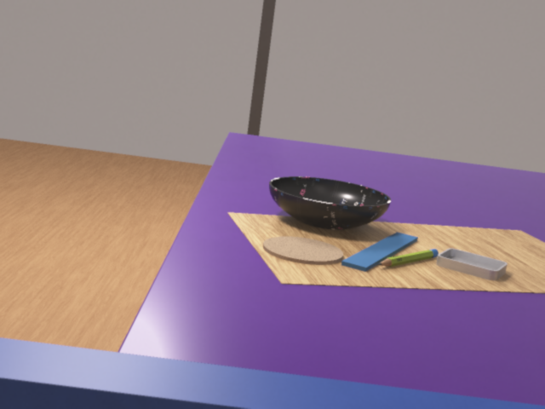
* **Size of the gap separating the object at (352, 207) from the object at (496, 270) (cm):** 9
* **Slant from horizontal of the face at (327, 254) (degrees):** 0
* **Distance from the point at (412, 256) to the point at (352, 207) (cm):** 10
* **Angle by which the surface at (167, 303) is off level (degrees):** 0
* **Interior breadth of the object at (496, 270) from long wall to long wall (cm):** 5
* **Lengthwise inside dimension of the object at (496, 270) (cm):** 6
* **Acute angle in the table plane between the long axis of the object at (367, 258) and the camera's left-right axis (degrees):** 62
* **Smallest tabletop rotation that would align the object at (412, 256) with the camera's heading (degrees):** 44
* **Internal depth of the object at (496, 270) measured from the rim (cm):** 1
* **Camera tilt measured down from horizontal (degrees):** 13
